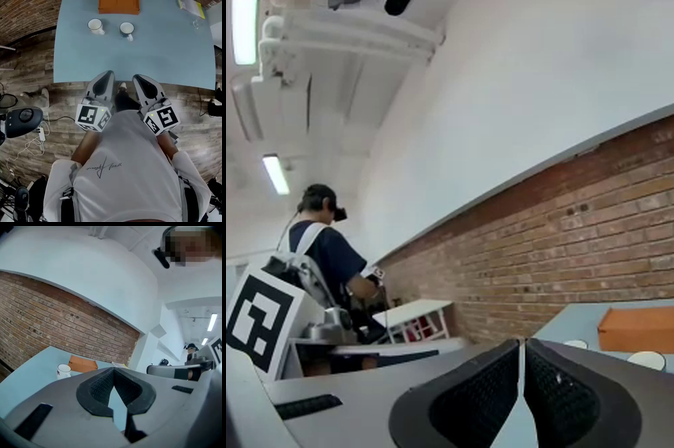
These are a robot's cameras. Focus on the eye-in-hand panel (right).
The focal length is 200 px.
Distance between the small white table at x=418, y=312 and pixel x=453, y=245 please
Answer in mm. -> It's about 678 mm.
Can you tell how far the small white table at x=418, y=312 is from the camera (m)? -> 1.753 m or so.
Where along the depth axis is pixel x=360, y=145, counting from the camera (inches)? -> 126.3 in.
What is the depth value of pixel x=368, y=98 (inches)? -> Looks like 91.6 in.
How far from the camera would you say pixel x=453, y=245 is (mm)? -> Approximately 1654 mm.
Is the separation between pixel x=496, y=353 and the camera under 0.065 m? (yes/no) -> no
